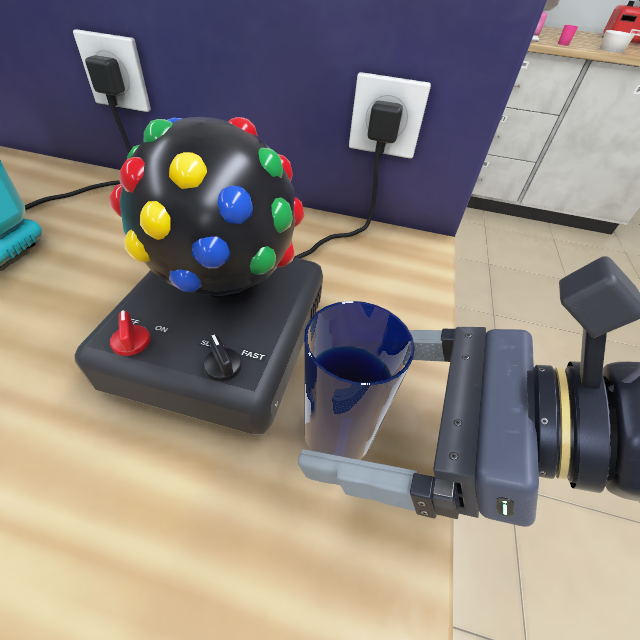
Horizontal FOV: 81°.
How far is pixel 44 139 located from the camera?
23.90 inches

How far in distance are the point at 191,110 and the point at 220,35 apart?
0.104 metres

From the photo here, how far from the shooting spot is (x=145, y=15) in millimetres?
447

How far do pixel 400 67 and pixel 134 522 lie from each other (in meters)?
0.503

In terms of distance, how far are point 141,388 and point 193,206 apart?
0.477 ft

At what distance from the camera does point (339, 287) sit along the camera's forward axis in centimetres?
44.3

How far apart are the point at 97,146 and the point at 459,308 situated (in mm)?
1544

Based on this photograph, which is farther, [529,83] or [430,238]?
[529,83]

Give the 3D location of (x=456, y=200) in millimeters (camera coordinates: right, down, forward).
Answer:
(185, -162, 506)

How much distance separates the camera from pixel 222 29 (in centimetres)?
43.7

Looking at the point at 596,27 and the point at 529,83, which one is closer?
the point at 529,83

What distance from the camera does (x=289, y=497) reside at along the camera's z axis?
0.906ft

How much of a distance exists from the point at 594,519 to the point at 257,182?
142.6cm

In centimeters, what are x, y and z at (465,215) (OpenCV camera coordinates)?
(91.6, -65.8, 234.7)

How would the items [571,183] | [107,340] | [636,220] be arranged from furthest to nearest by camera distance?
[636,220], [571,183], [107,340]

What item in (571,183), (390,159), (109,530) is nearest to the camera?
(109,530)

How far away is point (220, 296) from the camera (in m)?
0.325

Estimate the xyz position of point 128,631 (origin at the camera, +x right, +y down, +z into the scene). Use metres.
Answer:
(-0.112, 0.182, 0.218)

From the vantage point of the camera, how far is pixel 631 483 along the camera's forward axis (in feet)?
0.583

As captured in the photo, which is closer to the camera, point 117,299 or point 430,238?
point 117,299

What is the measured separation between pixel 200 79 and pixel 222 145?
0.333 meters

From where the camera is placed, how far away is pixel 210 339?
27.0cm

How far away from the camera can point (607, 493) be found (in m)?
1.188
